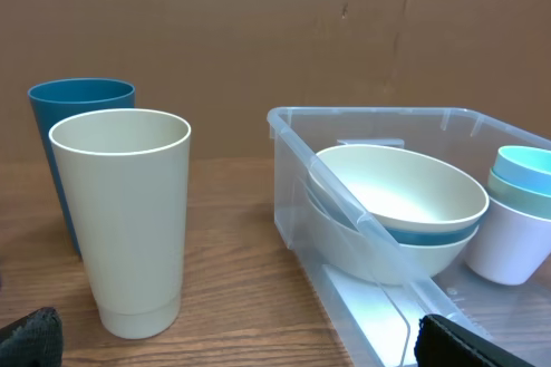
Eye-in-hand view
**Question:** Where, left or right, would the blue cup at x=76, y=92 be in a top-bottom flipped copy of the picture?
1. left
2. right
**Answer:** 1.

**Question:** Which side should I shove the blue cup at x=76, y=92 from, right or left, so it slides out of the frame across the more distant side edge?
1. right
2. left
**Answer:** 2.

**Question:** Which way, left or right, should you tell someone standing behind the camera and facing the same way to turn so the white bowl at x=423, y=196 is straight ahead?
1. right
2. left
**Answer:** 1.

